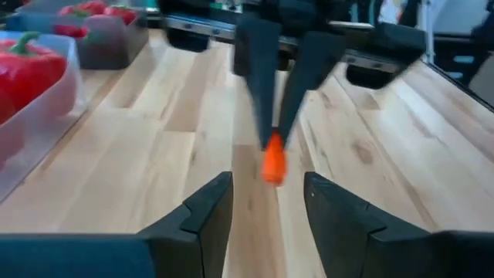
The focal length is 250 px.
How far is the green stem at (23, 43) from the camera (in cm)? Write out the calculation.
Real span ≈ 2.4 cm
Edge pixels: (19, 54), (28, 32)
Span in the image = √((28 − 19)² + (54 − 32)²) = 24 px
Depth = focal length × real span / span in the image = 250 × 2.4 / 24 = 25.0 cm
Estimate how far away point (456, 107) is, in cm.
38.9
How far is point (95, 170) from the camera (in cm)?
24.0
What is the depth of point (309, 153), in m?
0.282
